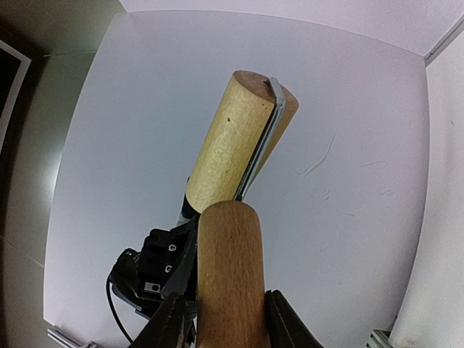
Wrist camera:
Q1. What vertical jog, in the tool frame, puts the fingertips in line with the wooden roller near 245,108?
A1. Up: 6.2cm.

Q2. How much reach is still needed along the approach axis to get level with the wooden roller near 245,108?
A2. 6.6cm.

